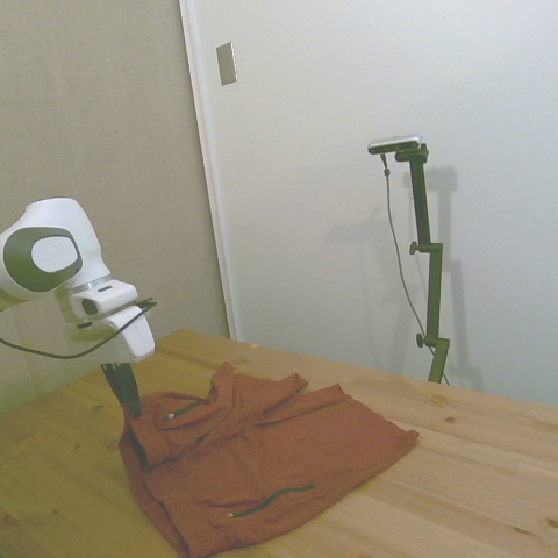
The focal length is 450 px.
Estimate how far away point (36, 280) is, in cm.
56.2
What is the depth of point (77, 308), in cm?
64.0
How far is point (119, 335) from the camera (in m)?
0.630
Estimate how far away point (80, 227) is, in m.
0.648
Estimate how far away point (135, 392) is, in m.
0.705
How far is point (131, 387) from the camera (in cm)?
70.0
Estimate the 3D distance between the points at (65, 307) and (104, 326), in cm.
6.1
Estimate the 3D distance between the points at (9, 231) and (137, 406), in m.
0.320
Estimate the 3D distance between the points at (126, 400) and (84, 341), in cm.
11.3
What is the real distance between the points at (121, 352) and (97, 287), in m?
0.100
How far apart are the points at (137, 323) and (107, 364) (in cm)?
11.5
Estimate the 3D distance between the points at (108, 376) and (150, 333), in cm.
12.8
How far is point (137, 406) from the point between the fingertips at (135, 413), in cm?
1.6
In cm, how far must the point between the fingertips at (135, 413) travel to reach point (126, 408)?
1.8
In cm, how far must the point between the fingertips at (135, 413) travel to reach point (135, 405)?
1.9
